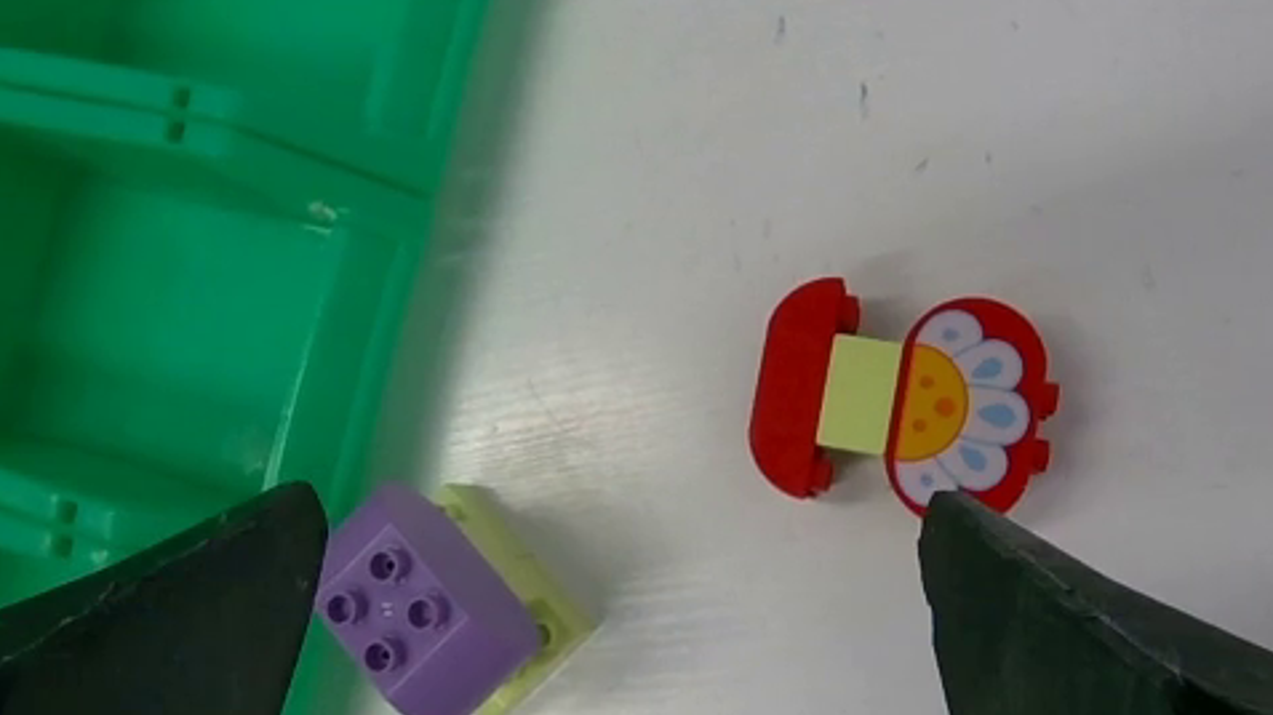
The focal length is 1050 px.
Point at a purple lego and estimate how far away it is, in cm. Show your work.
Position in the image: (428, 617)
Endpoints: (345, 521), (491, 695)
Size in the image = sqrt((491 - 345)**2 + (695 - 521)**2) = 227 px
Real size ~ 6.0 cm
Distance = focal length * real size / size in the image = 1050 * 6.0 / 227 = 27.8 cm
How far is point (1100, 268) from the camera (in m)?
0.31
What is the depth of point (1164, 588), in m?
0.30
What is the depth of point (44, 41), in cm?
37.7
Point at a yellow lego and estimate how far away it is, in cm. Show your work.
Position in the image: (860, 364)
Endpoints: (851, 449), (868, 341)
Size in the image = sqrt((868 - 851)**2 + (449 - 341)**2) = 109 px
Real size ~ 3.1 cm
Distance = focal length * real size / size in the image = 1050 * 3.1 / 109 = 29.9 cm
